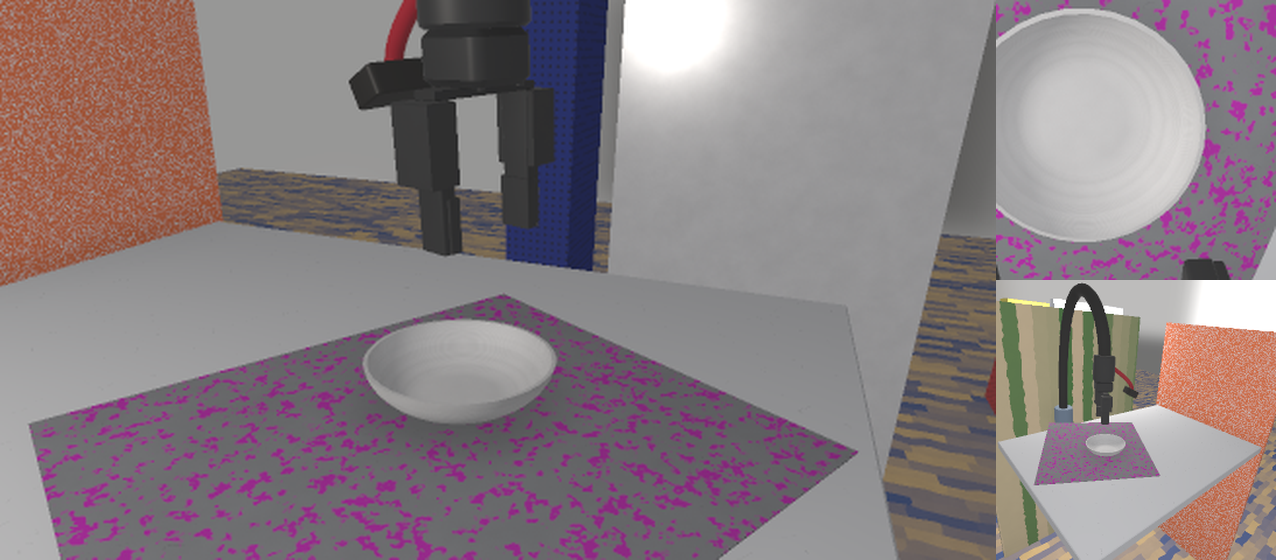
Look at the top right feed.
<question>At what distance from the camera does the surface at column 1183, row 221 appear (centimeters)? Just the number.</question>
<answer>25.9</answer>
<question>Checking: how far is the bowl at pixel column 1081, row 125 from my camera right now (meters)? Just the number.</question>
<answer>0.219</answer>
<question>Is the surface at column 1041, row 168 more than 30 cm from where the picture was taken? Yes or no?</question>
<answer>no</answer>
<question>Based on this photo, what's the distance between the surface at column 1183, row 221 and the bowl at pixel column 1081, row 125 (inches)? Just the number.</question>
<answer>4.3</answer>
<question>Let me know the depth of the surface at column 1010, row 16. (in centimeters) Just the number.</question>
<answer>19.3</answer>
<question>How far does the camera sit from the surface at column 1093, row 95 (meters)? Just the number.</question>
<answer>0.213</answer>
